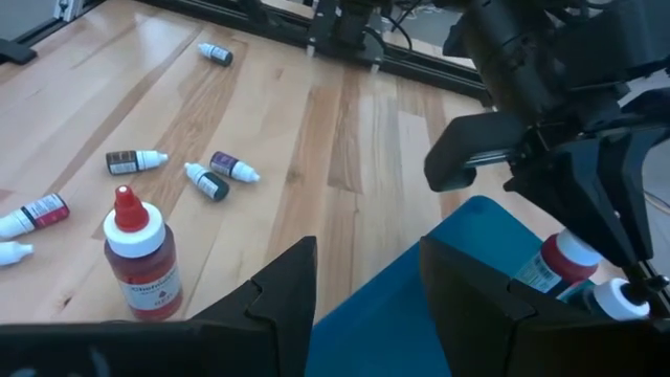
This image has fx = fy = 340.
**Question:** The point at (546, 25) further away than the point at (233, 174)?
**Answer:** nope

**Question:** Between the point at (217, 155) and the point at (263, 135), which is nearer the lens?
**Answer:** the point at (217, 155)

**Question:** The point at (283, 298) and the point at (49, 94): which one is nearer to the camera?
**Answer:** the point at (283, 298)

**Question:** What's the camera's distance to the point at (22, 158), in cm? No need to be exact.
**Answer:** about 29 centimeters

